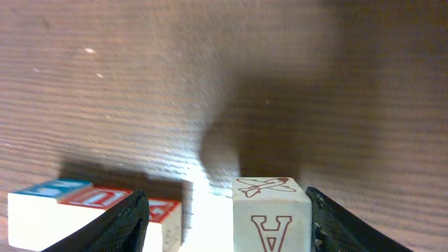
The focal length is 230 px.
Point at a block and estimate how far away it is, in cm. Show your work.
Pixel: (273, 218)
Edge pixels: (233, 214), (311, 214)
Size in the image = 311 - 233 = 78 px
True size ≈ 2.9 cm
Distance from the camera = focal length · true size / size in the image = 230 · 2.9 / 78 = 8.6 cm
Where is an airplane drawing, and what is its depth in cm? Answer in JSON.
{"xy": [273, 184], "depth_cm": 10.5}
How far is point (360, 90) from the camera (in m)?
0.116
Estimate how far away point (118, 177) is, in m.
0.145
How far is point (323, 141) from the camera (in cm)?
12.1
